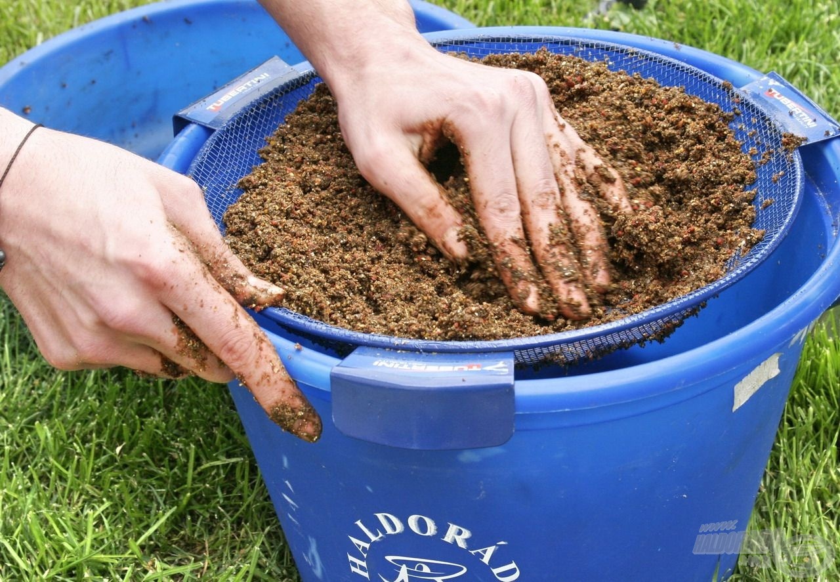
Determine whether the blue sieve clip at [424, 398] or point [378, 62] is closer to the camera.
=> blue sieve clip at [424, 398]
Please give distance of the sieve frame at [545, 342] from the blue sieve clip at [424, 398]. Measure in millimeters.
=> 82
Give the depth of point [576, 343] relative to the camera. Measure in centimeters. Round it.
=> 76
